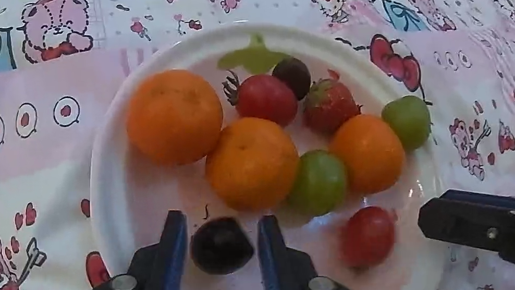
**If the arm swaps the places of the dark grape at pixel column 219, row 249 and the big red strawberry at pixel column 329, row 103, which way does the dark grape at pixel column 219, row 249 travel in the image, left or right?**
right

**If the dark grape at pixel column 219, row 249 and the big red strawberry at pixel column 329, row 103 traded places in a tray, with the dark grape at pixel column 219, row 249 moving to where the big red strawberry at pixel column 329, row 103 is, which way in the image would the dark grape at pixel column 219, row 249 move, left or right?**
right

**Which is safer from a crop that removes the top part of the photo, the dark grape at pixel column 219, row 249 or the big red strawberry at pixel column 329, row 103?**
the dark grape

